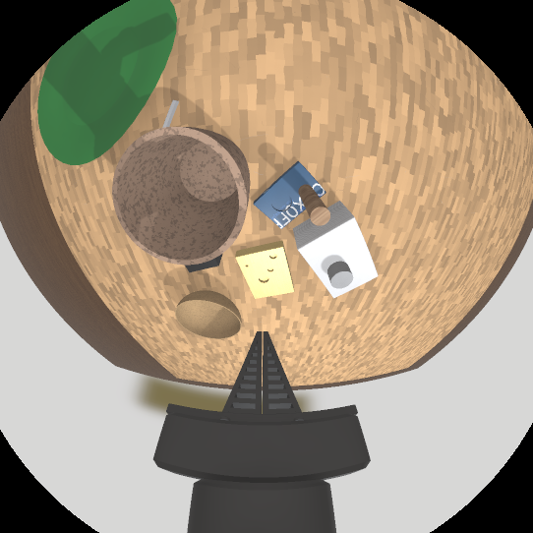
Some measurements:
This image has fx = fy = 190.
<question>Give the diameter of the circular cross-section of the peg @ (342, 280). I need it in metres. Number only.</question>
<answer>0.026</answer>
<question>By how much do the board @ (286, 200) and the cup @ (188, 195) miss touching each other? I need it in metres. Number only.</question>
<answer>0.018</answer>
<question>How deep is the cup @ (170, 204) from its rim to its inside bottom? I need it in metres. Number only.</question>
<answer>0.094</answer>
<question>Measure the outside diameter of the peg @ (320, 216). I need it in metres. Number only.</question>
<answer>0.016</answer>
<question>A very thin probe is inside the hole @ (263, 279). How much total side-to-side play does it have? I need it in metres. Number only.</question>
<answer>0.014</answer>
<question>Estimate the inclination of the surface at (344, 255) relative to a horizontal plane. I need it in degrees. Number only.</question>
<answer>0</answer>
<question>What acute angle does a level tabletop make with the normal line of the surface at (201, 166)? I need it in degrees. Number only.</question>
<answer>90</answer>
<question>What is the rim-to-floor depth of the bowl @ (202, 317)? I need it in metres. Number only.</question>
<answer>0.041</answer>
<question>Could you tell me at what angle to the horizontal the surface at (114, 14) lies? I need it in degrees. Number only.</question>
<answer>18</answer>
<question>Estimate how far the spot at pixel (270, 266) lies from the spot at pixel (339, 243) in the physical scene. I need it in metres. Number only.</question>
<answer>0.092</answer>
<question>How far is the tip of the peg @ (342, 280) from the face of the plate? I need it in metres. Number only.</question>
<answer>0.016</answer>
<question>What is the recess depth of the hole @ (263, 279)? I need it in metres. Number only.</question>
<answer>0.004</answer>
